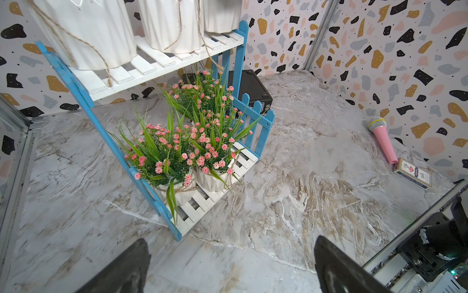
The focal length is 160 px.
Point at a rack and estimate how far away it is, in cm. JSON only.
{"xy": [88, 88], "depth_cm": 18.1}
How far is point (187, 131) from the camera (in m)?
0.310
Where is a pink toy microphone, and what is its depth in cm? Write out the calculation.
Location: (377, 125)
Edge pixels: (374, 117), (389, 162)
Size in the image = √((389 - 374)² + (162 - 117)²) = 47 px
True size ≈ 16.9 cm
Distance = focal length × true size / size in the image = 160 × 16.9 / 47 = 57.5 cm
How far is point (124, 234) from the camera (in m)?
0.344
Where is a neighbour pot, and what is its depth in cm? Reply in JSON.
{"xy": [96, 20], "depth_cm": 17.1}
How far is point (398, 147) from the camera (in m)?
0.608
